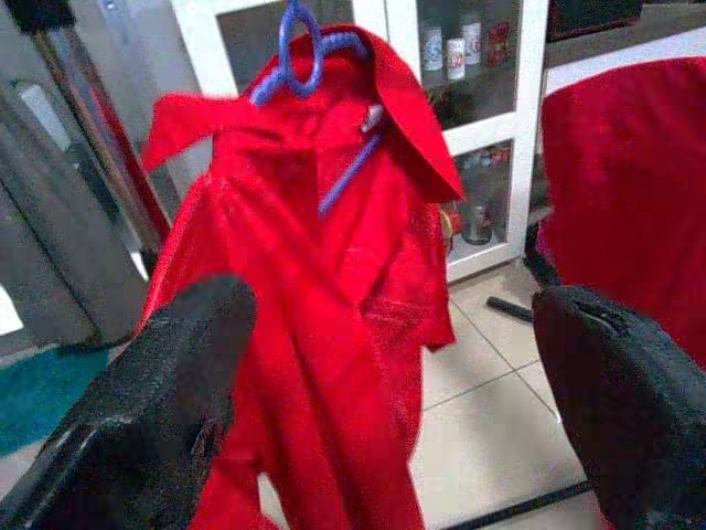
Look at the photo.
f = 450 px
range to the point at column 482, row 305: 45.1 in
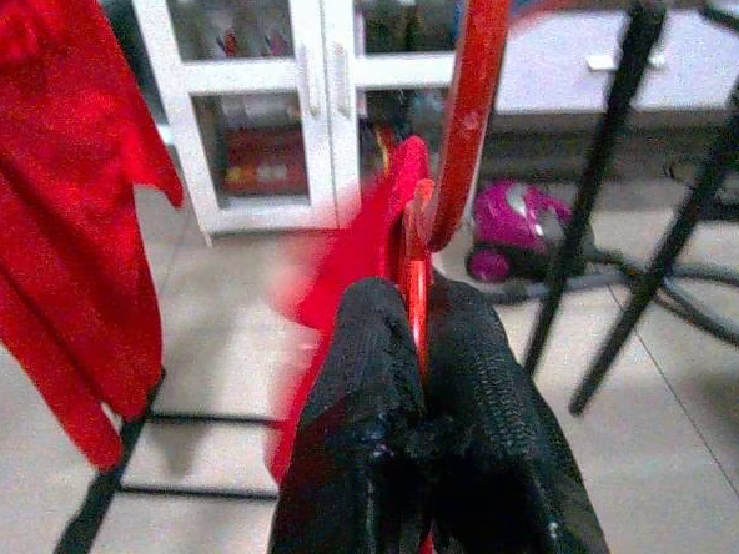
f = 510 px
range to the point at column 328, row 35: 36.7 in
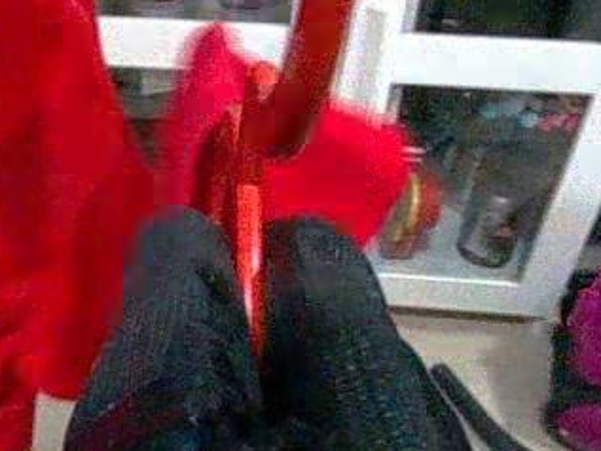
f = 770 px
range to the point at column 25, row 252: 14.8 in
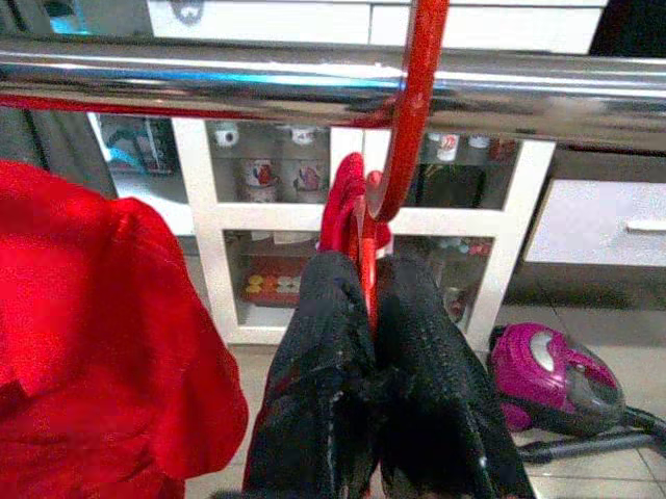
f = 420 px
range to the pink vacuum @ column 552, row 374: 33.3 in
